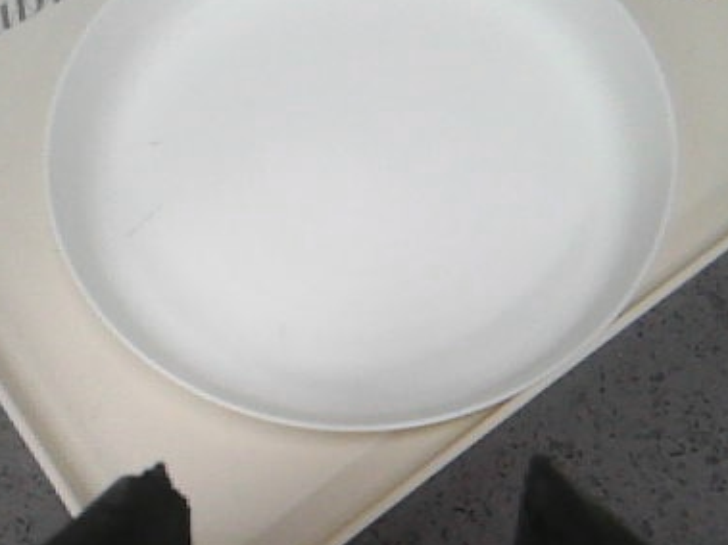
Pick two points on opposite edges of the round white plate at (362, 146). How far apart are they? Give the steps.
Actual size ≈ 18.2 cm
Edges: (48, 170), (673, 170)
Size in the image = 673 - 48 = 625 px
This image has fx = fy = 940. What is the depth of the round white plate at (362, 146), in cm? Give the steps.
Distance from the camera = focal length · actual size / size in the image = 940 · 18.2 / 625 = 27.4 cm
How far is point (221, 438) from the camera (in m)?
0.262
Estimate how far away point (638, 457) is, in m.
0.257
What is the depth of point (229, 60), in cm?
31.0
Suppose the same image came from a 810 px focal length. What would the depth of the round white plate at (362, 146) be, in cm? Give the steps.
Distance from the camera = focal length · actual size / size in the image = 810 · 18.2 / 625 = 23.6 cm
